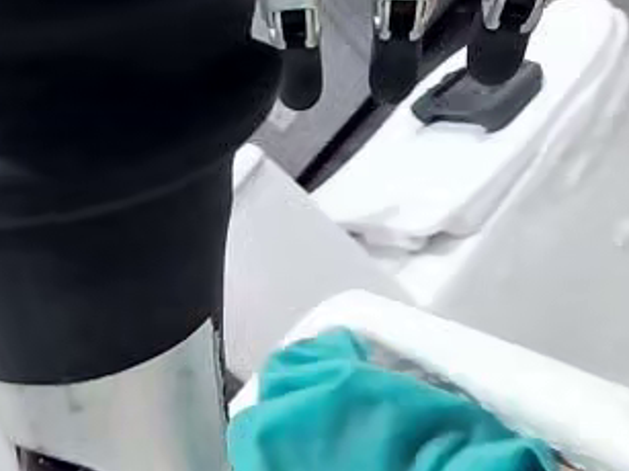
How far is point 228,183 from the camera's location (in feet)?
0.226

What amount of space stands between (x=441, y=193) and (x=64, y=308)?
65.2cm

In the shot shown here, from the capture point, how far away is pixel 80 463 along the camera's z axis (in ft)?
0.245

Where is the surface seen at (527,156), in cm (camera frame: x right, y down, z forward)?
(22.7, -8.4, 66.6)

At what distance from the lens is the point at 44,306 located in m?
0.063

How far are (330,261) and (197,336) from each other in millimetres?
487

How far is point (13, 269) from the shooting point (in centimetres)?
6.0

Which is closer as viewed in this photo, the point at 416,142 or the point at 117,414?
the point at 117,414

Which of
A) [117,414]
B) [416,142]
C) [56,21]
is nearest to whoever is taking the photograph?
[56,21]

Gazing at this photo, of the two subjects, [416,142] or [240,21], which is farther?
[416,142]

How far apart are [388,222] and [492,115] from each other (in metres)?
0.189

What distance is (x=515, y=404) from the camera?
21.3 centimetres

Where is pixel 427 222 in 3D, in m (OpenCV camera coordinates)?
(0.121, -0.014, 0.668)

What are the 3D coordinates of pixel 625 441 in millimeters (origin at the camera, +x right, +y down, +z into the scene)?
(90, 59, 181)

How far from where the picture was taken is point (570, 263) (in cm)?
69.4

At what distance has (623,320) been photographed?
0.744 metres

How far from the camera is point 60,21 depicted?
0.158 ft

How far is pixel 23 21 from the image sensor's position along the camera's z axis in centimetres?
4.7

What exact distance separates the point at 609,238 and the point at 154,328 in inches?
29.24

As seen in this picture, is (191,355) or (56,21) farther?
(191,355)

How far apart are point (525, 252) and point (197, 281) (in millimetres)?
637

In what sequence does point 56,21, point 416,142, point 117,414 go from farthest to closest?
1. point 416,142
2. point 117,414
3. point 56,21

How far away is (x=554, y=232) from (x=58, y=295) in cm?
68.0
